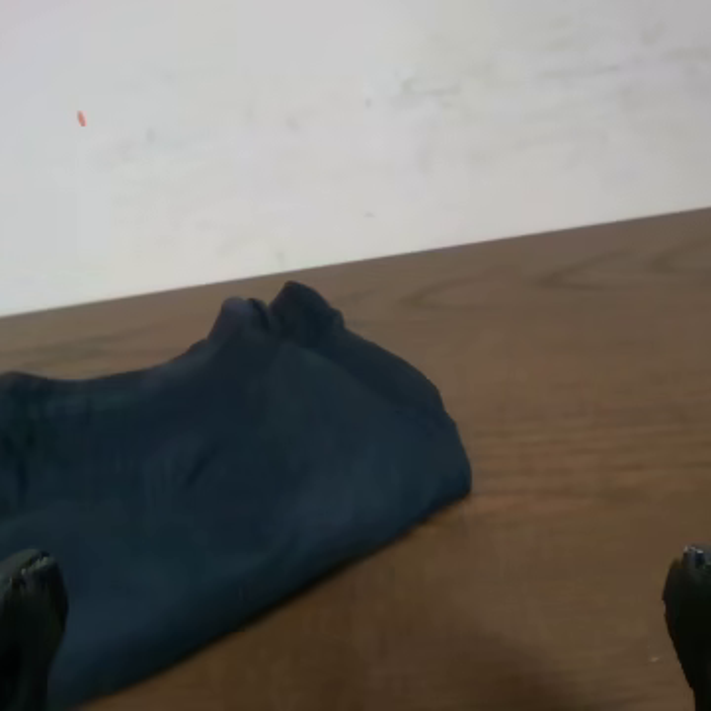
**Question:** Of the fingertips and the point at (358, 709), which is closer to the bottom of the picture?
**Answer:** The point at (358, 709).

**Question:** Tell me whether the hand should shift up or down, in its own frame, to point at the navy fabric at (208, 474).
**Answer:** Down.

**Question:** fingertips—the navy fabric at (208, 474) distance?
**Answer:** 9.4 inches.

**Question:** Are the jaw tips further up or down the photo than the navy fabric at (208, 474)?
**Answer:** Down.

